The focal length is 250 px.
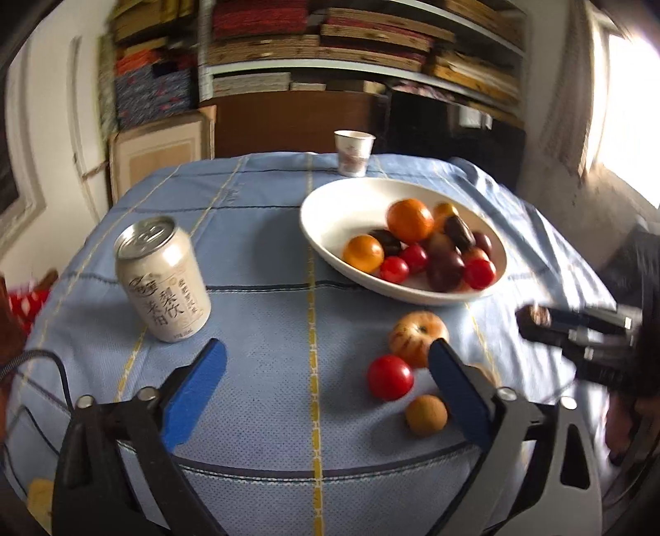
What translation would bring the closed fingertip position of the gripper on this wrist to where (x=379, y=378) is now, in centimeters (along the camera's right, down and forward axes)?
(3.4, 3.4, 2.0)

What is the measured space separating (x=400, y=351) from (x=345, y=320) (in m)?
0.060

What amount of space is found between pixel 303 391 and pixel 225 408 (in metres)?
0.057

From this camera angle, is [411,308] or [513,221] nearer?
[411,308]

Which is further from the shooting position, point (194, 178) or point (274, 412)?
point (194, 178)

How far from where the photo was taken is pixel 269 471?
4.66 inches

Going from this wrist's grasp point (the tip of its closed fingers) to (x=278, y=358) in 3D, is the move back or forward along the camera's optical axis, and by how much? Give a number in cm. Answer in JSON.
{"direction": "forward", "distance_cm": 5.3}

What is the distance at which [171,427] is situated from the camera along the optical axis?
54 millimetres

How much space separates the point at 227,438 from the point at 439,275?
21.5 cm

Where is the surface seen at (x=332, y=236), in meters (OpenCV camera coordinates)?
(0.007, -0.041, 0.293)

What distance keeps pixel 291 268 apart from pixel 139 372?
17.9 cm

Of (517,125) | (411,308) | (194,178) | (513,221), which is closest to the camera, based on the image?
(411,308)

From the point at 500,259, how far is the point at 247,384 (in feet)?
0.959

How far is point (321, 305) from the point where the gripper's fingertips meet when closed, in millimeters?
93

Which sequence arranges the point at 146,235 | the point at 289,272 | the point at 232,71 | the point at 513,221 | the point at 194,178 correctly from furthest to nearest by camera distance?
the point at 232,71
the point at 194,178
the point at 513,221
the point at 289,272
the point at 146,235

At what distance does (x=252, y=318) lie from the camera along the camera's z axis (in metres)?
0.211

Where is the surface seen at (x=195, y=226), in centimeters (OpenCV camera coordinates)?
(-18.1, -6.3, 31.4)

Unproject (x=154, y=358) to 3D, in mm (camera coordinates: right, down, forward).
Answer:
(-143, 72, 167)

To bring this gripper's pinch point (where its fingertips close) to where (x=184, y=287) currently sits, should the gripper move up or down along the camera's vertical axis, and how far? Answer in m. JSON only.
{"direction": "up", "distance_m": 0.023}

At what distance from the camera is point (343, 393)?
165 mm

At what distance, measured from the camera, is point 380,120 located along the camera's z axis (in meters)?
1.107

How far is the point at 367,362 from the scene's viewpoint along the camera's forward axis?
184mm

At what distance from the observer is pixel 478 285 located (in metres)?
0.194

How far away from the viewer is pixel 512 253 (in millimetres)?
313

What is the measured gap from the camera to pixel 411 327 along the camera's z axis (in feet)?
0.572

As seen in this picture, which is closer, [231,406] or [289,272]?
[231,406]
